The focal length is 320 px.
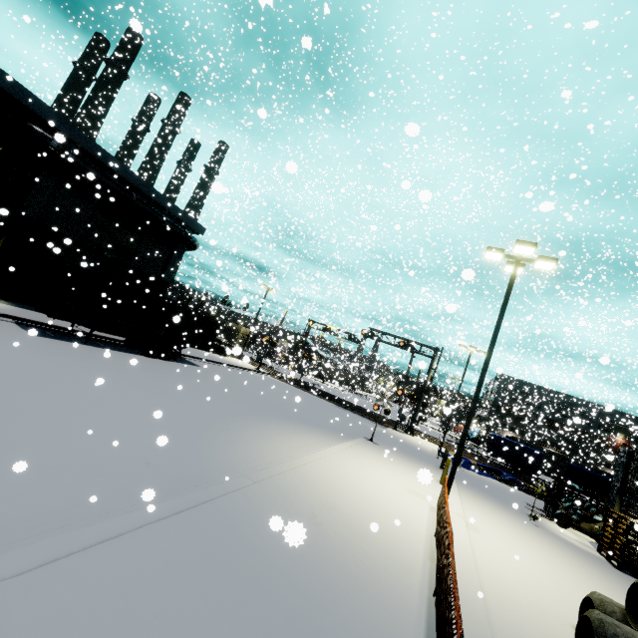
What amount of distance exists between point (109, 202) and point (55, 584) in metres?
24.5

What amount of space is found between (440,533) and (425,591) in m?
1.95

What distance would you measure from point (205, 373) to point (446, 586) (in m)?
19.7

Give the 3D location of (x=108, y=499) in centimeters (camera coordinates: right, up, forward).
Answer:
(-351, -301, 531)

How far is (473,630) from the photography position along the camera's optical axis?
5176 mm

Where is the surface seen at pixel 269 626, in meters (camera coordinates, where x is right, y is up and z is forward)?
(-0.58, -3.63, 3.77)

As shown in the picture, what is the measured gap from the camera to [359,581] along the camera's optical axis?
17.3ft

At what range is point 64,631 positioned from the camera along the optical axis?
289 centimetres

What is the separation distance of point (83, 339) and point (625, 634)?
72.3 feet

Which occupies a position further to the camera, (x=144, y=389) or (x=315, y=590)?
(x=144, y=389)

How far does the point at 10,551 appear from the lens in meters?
3.41

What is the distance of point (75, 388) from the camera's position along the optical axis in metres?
9.77

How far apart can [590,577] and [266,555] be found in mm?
12075

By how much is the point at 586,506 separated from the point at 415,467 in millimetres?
10397

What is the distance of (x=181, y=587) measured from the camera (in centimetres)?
384

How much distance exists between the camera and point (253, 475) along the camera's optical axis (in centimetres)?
775

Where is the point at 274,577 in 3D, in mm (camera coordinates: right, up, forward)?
(-641, -3738, 4609)

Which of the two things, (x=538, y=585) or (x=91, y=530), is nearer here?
(x=91, y=530)

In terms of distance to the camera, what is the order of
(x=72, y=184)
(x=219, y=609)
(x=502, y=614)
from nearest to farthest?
(x=219, y=609) < (x=502, y=614) < (x=72, y=184)

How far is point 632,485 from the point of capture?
1709 centimetres

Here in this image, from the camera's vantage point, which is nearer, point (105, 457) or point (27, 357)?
point (105, 457)

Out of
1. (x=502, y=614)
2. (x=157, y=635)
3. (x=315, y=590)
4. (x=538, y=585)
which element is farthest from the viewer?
(x=538, y=585)

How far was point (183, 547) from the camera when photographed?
450cm
